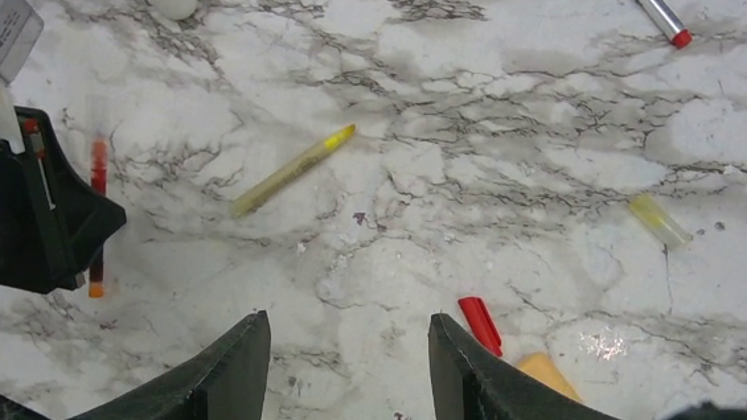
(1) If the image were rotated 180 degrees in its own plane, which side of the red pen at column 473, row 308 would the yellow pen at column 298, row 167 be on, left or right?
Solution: Right.
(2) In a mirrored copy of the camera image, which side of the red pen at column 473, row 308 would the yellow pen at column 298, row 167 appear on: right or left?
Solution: Right.
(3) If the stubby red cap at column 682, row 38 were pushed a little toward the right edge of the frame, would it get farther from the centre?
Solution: Yes.
